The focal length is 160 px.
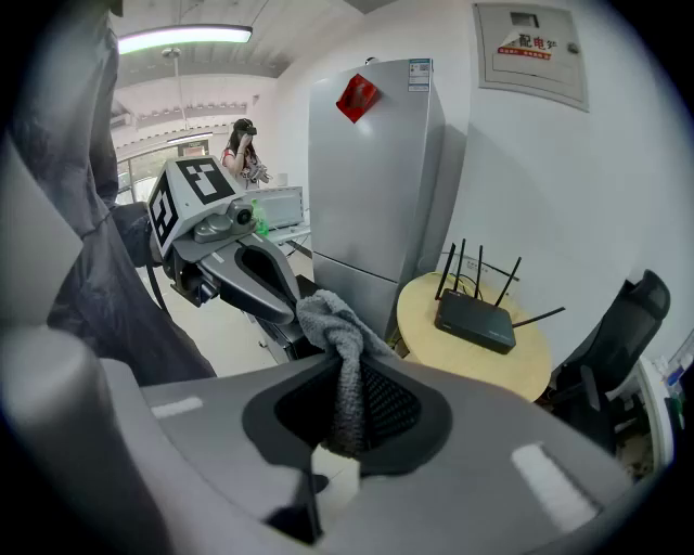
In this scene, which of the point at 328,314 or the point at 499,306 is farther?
the point at 499,306

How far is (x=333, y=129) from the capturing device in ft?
1.765

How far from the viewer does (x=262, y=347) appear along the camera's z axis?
1.054 metres

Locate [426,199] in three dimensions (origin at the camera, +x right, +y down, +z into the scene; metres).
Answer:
(0.359, -0.339, 0.674)

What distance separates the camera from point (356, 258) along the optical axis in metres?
0.755

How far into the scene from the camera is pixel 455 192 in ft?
2.641

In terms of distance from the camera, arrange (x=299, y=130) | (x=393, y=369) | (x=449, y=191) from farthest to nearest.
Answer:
(x=299, y=130) > (x=449, y=191) > (x=393, y=369)

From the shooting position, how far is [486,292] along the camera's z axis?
59.6cm

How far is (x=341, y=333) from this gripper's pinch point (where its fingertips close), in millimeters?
12

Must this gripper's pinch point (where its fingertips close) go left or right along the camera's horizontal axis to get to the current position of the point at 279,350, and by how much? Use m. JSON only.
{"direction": "left", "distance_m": 0.310}

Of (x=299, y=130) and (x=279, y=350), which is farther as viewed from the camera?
(x=299, y=130)

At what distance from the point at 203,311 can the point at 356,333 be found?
1.852 metres

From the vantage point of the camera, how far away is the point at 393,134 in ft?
1.451

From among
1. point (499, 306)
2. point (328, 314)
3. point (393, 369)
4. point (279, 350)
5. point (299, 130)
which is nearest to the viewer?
point (393, 369)

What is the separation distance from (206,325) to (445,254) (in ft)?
6.152

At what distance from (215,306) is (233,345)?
0.583 m

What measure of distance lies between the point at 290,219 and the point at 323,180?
0.403 meters

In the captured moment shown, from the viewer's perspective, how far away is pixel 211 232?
128 mm

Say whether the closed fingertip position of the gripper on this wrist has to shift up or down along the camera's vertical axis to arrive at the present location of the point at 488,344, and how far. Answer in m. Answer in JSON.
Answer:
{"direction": "down", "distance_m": 0.145}

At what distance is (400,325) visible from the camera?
44.9 centimetres

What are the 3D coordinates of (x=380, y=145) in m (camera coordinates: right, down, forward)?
(0.110, -0.448, 0.482)

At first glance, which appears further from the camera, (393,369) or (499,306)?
(499,306)

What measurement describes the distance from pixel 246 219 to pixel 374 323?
2.672 feet

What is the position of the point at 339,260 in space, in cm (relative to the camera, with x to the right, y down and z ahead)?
(-4.5, -6.4, 81.8)

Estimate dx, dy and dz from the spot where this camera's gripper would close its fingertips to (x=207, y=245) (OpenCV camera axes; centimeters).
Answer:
(-12.9, -8.0, 2.1)

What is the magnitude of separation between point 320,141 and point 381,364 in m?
0.818

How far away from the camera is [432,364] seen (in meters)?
0.339
